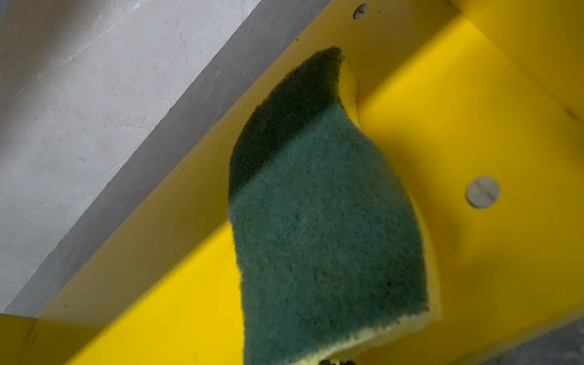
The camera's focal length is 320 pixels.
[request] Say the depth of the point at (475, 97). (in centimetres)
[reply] about 10.3 centimetres
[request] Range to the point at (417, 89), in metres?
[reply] about 0.124 metres
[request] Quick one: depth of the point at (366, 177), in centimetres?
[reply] about 9.5 centimetres
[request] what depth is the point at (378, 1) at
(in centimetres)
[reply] about 16.9 centimetres
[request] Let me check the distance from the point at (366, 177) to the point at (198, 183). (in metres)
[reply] about 0.163 metres
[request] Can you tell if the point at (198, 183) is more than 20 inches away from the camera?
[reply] nope
